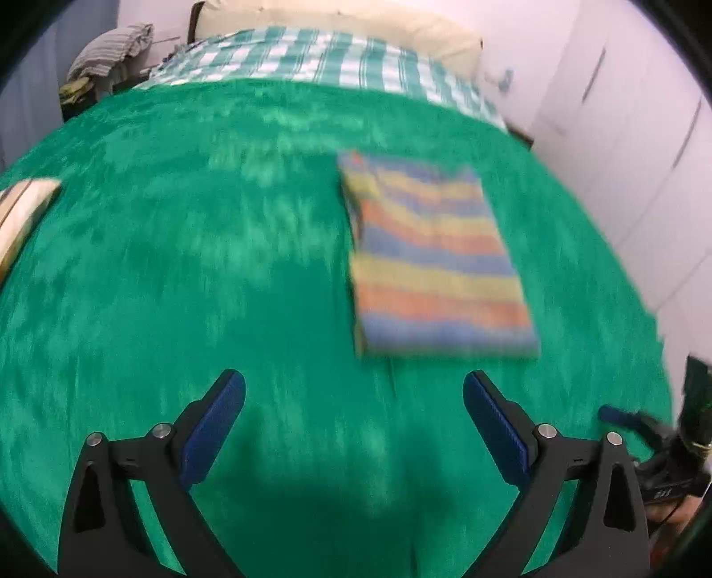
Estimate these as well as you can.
Prompt: depth from camera for the folded striped sweater at column 434, row 262
Tell me briefly.
Response: Looks like 26.3 cm.

Prompt: Tell me how far into the scene the checked sheet at column 321, row 62 sits, measured from the camera. Tell me briefly.
Response: Approximately 84.5 cm.

Prompt: Which one is more in the foreground, the green bedspread at column 200, row 276 or the spot at column 572, row 355? Tell me briefly.
Response: the green bedspread at column 200, row 276

Prompt: If I'm looking through this camera, how far away is the spot at column 547, row 400? Tell me briefly.
Response: About 20.6 cm from the camera.

Prompt: Identify the one closer to the camera: the spot at column 212, row 479 or the spot at column 135, row 291. Tell me briefly.
Response: Closer: the spot at column 212, row 479

Prompt: From this vantage point, how far off is the spot at column 248, row 507? Tell me briefly.
Response: Somewhere near 12.0 cm.

Prompt: the depth at the spot at column 470, row 198? Tell me briefly.
Response: Approximately 33.3 cm.

